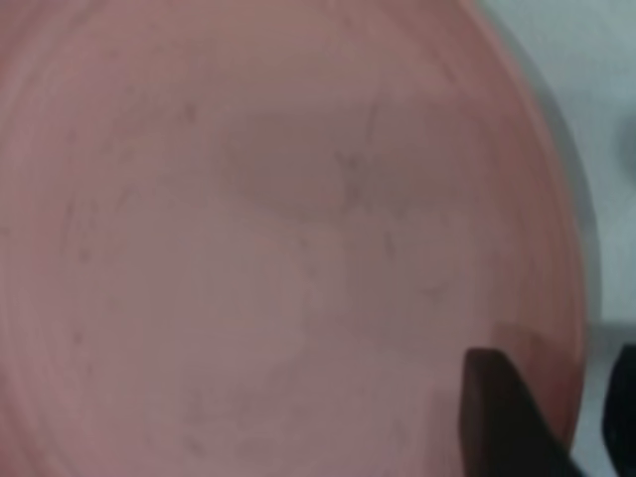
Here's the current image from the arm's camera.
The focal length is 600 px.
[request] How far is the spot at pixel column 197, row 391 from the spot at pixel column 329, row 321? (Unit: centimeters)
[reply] 4.4
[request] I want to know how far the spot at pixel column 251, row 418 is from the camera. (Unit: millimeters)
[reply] 156
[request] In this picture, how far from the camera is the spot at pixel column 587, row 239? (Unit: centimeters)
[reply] 12.6
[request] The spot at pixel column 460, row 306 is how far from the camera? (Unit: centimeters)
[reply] 13.3
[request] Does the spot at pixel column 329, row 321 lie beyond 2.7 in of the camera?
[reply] yes
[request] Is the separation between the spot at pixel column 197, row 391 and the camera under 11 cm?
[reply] no
